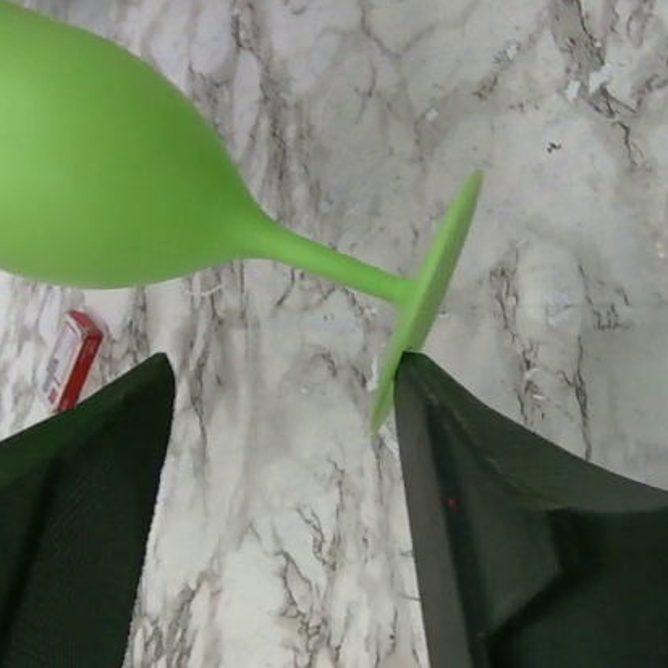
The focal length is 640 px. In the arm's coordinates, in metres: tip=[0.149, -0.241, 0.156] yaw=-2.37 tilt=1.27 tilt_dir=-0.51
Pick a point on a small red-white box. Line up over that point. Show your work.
Small red-white box: at (80, 337)
Going straight down, the gripper lands at: (535, 407)
Offset right in the image ≈ -0.321 m
Offset up in the image ≈ 0.071 m
Image right, in the arm's axes = (cos(yaw), sin(yaw)) = (cos(-2.37), sin(-2.37)) = (-0.717, -0.697)
Image up, in the arm's axes = (-sin(yaw), cos(yaw)) = (0.697, -0.717)
Move = offset right × image right + offset up × image up = -0.321 × (-0.717, -0.697) + 0.071 × (0.697, -0.717) = (0.280, 0.173) m
Target = tip + move = (0.149, -0.241) + (0.280, 0.173) = (0.429, -0.068) m
Length of the move = √(0.280² + 0.173²) = 0.329 m
Lined up to begin with (within 0.02 m)? 0.329 ≥ 0.02, so no
